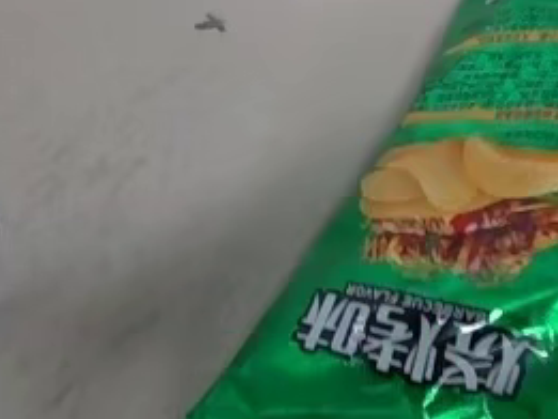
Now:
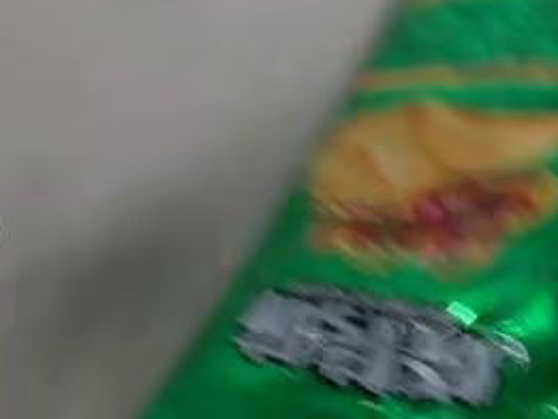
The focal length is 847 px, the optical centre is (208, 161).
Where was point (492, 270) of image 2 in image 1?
[522, 280]
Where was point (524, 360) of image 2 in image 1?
[543, 355]
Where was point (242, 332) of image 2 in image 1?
[298, 325]
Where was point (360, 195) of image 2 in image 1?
[406, 213]
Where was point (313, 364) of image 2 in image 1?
[359, 353]
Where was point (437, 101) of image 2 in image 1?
[475, 135]
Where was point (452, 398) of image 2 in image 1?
[480, 387]
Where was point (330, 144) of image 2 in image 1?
[378, 169]
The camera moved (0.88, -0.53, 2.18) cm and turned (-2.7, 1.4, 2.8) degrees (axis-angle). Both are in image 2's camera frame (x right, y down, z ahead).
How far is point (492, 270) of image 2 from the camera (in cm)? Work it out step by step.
Match in image 1: (522, 280)
Lens distortion: small
Corrected for the turn = (522, 280) rotated by (2.7, -1.4, -2.8) degrees = (502, 224)
Parallax in y = 224 − 270 = -46 px
Pixels from centre = 224 − 161 = 63 px
Depth = (focal length × move down − pixels from centre × move ahead) ÷ parallax = (847 × (-0.53) − 63 × 2.18) ÷ (-46) = (-448.91 − 137.34) ÷ (-46) = -586.25 ÷ (-46) = 12.7 cm
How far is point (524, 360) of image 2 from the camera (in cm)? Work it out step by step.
Match in image 1: (543, 355)
Lens distortion: small
Corrected for the turn = (543, 355) rotated by (2.7, -1.4, -2.8) degrees = (524, 296)
Parallax in y = 296 − 360 = -64 px
Pixels from centre = 296 − 161 = 135 px
Depth = (focal length × move down − pixels from centre × move ahead) ÷ parallax = (847 × (-0.53) − 135 × 2.18) ÷ (-64) = (-448.91 − 294.3) ÷ (-64) = -743.21 ÷ (-64) = 11.6 cm
